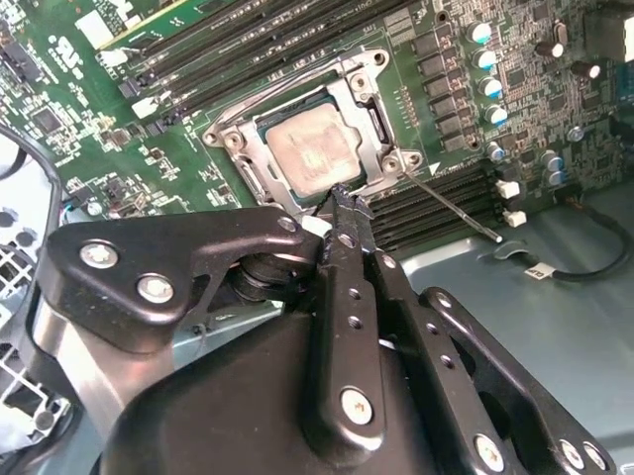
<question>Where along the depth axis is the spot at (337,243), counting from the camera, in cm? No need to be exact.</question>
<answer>The depth is 12 cm.</answer>
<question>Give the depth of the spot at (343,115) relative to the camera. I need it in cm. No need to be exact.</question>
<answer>Approximately 19 cm.</answer>
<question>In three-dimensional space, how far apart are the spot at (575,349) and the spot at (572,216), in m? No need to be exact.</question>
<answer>It comes to 0.09 m.</answer>
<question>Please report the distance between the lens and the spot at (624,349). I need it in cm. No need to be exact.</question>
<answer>I'd estimate 16 cm.</answer>
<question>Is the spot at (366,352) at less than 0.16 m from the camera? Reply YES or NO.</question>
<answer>YES.</answer>
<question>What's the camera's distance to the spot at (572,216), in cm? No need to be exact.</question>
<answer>22 cm.</answer>
